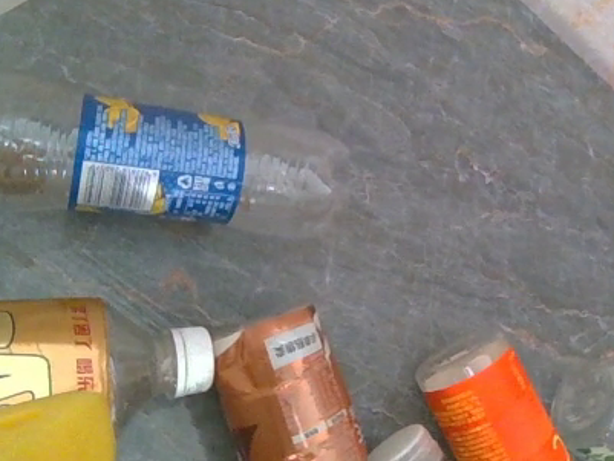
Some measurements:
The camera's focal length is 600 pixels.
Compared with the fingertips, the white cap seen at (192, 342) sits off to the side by 95 millimeters to the left.
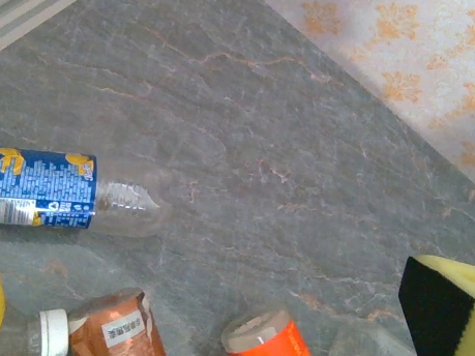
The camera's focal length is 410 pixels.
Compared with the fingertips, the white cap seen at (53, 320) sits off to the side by 95 millimeters to the left.
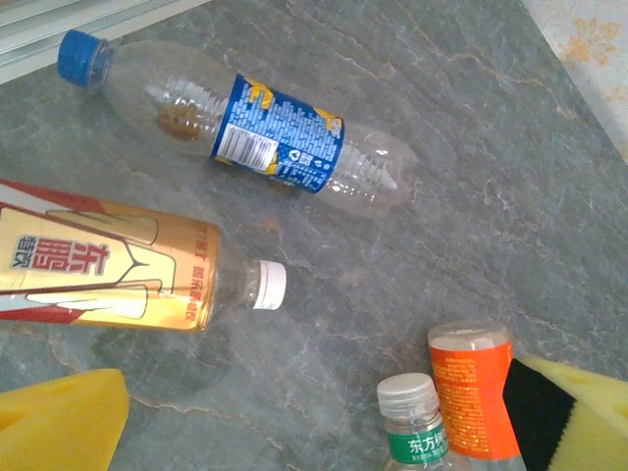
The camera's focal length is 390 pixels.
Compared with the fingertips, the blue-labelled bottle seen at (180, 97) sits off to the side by 81 millimeters to the left.
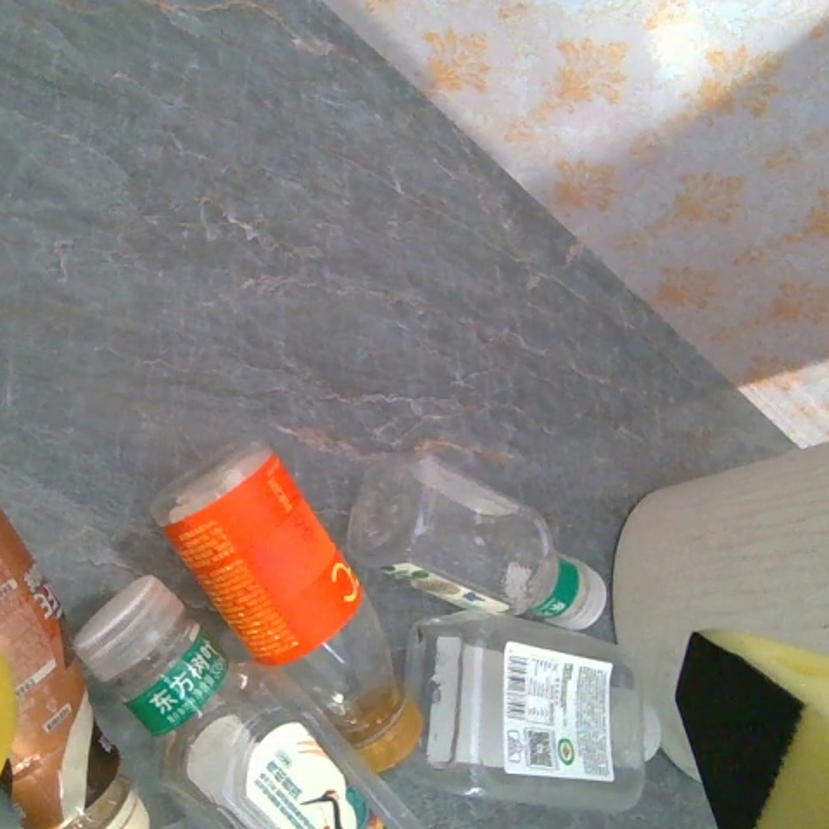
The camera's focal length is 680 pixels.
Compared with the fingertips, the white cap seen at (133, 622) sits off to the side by 78 millimeters to the left.
